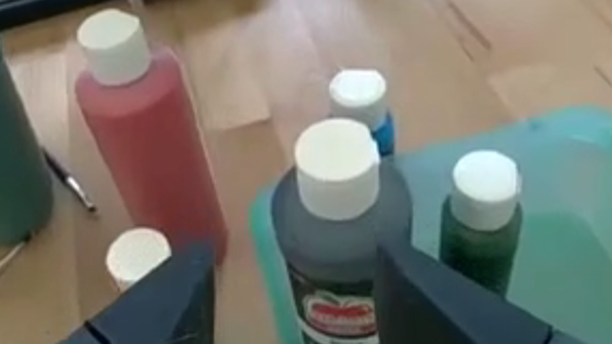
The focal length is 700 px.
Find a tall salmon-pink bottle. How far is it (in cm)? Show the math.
Pixel: (129, 86)
Edge pixels: (101, 154), (196, 126)
Span in the image = √((196 - 101)² + (154 - 126)²) = 99 px
Actual span ≈ 4.6 cm
Distance = focal length · actual span / span in the image = 700 · 4.6 / 99 = 32.5 cm
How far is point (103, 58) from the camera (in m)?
0.29
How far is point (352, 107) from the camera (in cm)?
32.8
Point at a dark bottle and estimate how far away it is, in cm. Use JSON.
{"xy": [343, 199], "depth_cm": 22.4}
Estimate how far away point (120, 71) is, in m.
0.30
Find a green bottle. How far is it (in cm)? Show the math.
Pixel: (482, 210)
Edge pixels: (444, 210), (521, 228)
Span in the image = √((521 - 444)² + (228 - 210)²) = 79 px
Actual span ≈ 3.2 cm
Distance = focal length · actual span / span in the image = 700 · 3.2 / 79 = 28.4 cm
